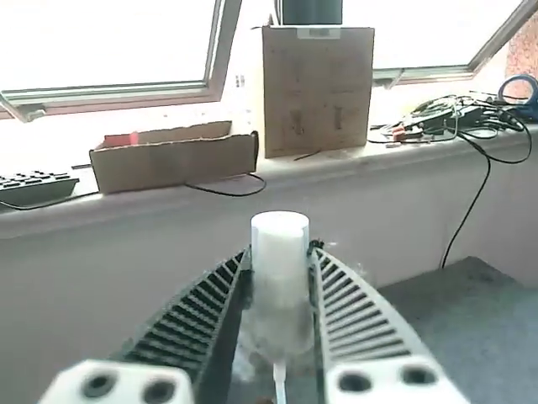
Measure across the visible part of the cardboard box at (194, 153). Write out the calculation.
True span ~ 17.5 cm
Opposite edges: (93, 167), (257, 145)
Span in pixels = sqrt((257 - 93)**2 + (167 - 145)**2) = 165 px
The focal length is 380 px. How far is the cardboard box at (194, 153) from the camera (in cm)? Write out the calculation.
Distance = focal length * true span / span in pixels = 380 * 17.5 / 165 = 40.3 cm
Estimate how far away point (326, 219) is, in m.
0.582
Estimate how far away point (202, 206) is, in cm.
48.7
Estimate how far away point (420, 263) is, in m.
0.709
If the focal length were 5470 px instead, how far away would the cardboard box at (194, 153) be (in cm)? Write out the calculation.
Distance = focal length * true span / span in pixels = 5470 * 17.5 / 165 = 580.2 cm
